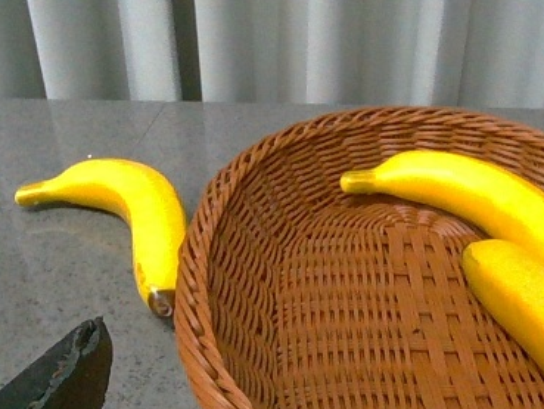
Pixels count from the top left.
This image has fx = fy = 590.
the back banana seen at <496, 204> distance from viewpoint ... 36.1 cm.
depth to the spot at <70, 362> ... 8.6 cm.
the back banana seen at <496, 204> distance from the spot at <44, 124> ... 43.6 cm.
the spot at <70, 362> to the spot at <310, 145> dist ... 33.0 cm.
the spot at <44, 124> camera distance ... 58.6 cm.
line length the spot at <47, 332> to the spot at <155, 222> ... 8.6 cm.
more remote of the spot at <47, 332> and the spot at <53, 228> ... The spot at <53, 228>.
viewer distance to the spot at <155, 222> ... 35.8 cm.
